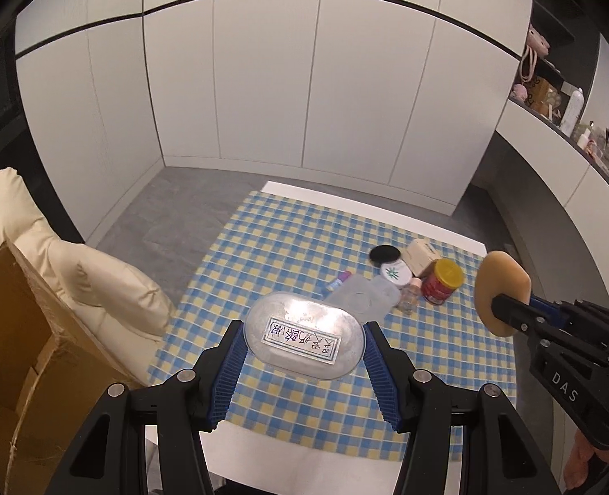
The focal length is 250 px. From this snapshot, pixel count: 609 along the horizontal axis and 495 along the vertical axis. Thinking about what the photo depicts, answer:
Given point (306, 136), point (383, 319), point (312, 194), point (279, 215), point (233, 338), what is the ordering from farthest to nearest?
point (306, 136) > point (312, 194) > point (279, 215) > point (383, 319) > point (233, 338)

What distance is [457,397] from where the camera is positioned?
0.196ft

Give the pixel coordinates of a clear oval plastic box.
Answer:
(304, 335)

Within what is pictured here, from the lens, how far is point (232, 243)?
1.402 feet

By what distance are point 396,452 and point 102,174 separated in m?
1.423

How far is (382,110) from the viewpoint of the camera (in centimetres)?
98.0

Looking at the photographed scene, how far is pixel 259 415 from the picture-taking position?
25.3 cm

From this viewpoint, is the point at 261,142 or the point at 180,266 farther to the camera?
the point at 261,142

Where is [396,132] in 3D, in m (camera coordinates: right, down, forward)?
(0.430, -0.549, 1.045)

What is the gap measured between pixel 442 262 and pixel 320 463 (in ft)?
1.126

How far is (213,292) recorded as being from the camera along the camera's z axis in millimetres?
360

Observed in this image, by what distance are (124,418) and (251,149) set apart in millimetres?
1364

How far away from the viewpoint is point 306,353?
10.3 centimetres

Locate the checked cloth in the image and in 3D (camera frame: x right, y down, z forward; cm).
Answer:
(288,241), at (-2.8, -1.1, 44.1)

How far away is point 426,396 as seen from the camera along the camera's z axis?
59 mm

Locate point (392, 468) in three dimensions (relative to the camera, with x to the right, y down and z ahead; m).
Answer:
(0.114, 0.275, 0.210)

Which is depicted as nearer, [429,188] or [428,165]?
[428,165]

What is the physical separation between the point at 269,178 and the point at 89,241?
3.352ft

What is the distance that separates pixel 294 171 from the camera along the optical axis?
1324 mm
